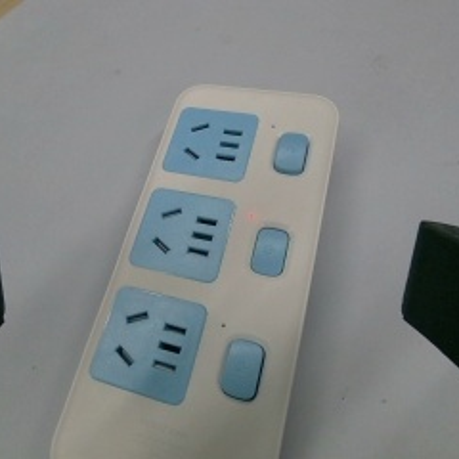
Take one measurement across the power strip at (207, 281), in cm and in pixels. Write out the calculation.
Physical size: about 6.9 cm
Edges: (117, 264), (307, 300)
Apparent size = sqrt((307 - 117)^2 + (300 - 264)^2) = 193 px
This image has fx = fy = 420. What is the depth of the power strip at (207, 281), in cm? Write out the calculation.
Depth = focal length * physical size / apparent size = 420 * 6.9 / 193 = 15.0 cm
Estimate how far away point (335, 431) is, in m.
0.148
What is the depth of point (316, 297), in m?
0.169
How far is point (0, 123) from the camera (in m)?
0.242
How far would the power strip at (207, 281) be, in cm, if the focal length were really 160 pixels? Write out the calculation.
Depth = focal length * physical size / apparent size = 160 * 6.9 / 193 = 5.7 cm
